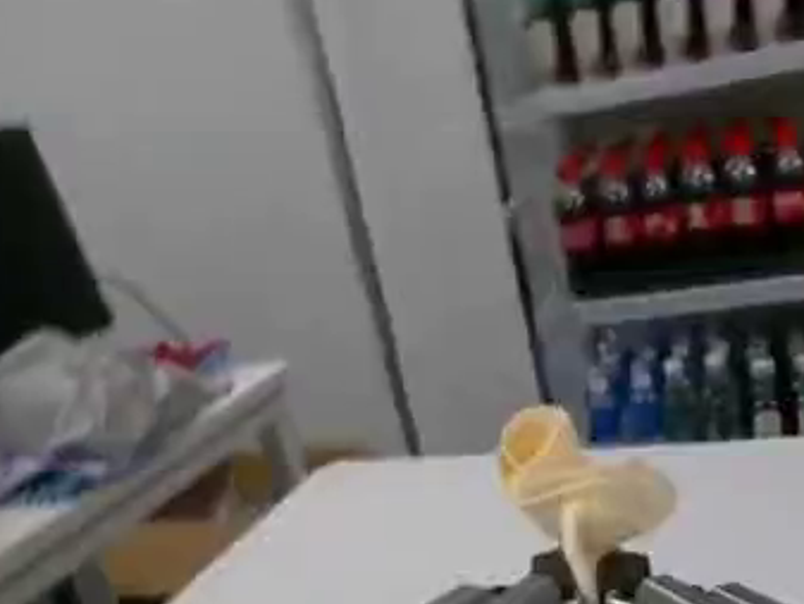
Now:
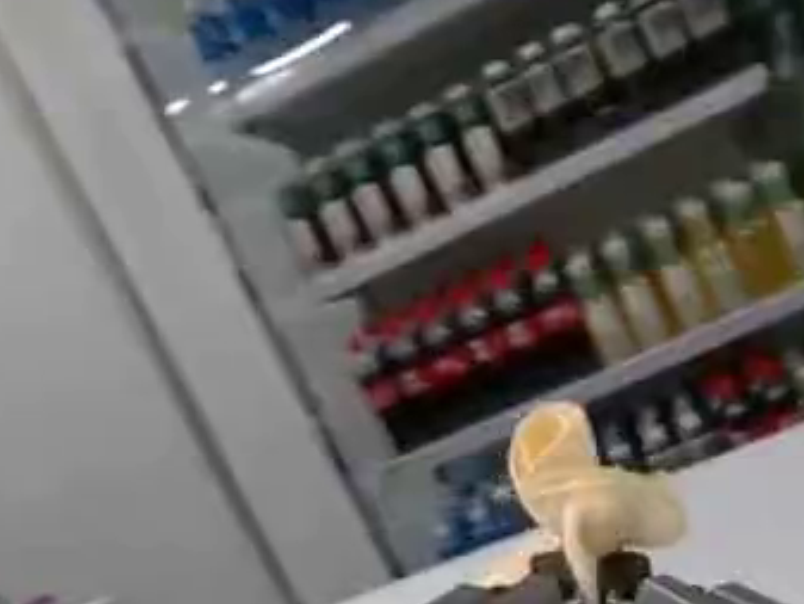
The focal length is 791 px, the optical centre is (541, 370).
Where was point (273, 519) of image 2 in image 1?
[406, 325]
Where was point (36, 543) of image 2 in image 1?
[179, 284]
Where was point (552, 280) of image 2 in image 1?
[798, 162]
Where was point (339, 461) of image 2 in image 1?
[524, 286]
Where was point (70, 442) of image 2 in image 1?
[230, 197]
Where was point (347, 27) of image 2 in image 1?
out of view
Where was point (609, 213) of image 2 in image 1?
out of view
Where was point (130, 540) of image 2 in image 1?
[265, 307]
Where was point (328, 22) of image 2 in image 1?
out of view
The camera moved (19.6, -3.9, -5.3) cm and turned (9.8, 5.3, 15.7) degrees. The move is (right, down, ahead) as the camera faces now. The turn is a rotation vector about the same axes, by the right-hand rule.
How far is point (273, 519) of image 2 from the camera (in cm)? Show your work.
Same point in image 1: (406, 325)
Lens distortion: small
Without the rotation = (406, 325) rotated by (-9.8, -5.3, -15.7) degrees = (340, 509)
Shift in x = 340 − 273 = 67 px
Pixels from centre = 340 − 541 = -201 px
Depth = (focal length × move right − pixels from centre × move ahead) ÷ shift = (791 × 19.6 − (-201) × (-5.3)) ÷ 67 = (15503.6 − 1065.3) ÷ 67 = 14438.3 ÷ 67 = 215.5 cm
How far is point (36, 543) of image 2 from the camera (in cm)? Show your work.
Same point in image 1: (179, 284)
Lens distortion: small
Without the rotation = (179, 284) rotated by (-9.8, -5.3, -15.7) degrees = (93, 535)
Shift in x = 93 − 36 = 57 px
Pixels from centre = 93 − 541 = -448 px
Depth = (focal length × move right − pixels from centre × move ahead) ÷ shift = (791 × 19.6 − (-448) × (-5.3)) ÷ 57 = (15503.6 − 2374.4) ÷ 57 = 13129.2 ÷ 57 = 230.3 cm
